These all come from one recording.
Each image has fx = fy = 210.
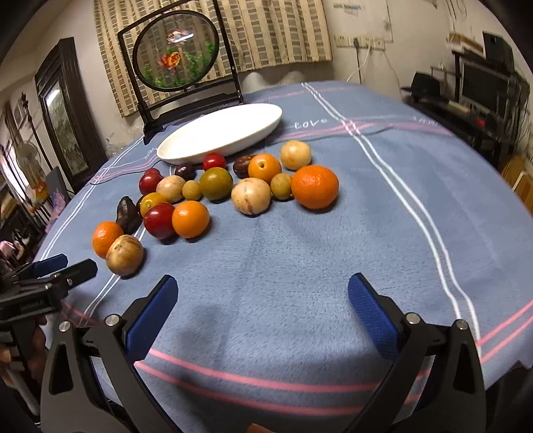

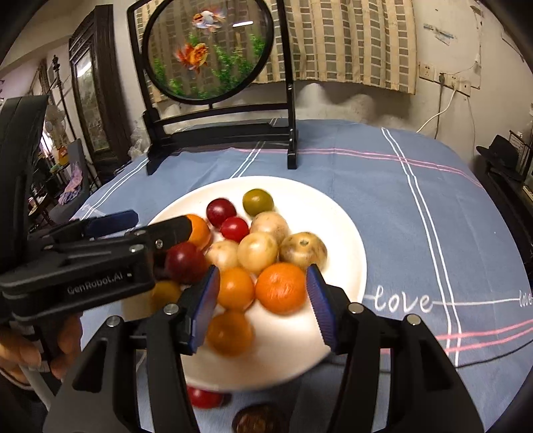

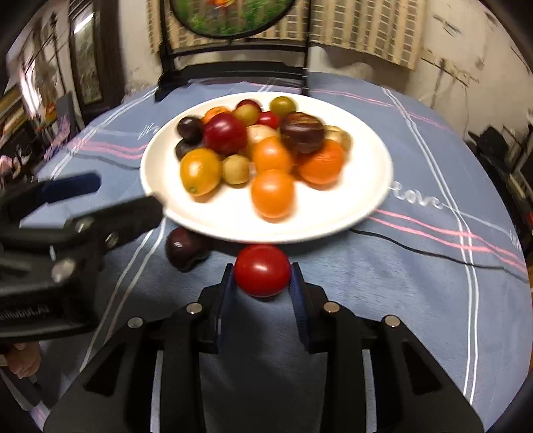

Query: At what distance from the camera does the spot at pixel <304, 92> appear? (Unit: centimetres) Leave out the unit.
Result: 34.5
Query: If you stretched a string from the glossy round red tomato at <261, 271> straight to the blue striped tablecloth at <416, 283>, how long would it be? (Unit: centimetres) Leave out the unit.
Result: 12.6
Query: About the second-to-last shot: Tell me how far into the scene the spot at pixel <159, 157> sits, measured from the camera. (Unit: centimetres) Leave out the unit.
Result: 46.3
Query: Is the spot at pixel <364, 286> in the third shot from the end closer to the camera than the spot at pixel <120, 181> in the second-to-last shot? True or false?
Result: True.
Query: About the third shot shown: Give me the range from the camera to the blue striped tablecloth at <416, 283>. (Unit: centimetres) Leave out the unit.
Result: 12.4
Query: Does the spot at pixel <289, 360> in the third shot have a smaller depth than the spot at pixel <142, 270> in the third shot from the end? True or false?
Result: True.
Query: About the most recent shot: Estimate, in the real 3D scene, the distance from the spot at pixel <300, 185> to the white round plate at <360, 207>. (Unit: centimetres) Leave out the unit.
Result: 6.1
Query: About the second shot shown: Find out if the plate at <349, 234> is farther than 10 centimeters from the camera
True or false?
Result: True.
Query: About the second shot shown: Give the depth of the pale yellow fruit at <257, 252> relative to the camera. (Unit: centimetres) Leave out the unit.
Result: 17.5
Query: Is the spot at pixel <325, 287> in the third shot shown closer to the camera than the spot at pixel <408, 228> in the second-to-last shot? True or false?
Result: True.
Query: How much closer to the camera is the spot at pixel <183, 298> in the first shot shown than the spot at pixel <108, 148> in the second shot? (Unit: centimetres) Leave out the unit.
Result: 103.4
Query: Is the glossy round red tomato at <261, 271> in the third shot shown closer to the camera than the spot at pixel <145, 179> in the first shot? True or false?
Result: True.
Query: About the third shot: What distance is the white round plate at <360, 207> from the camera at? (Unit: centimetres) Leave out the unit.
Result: 14.0
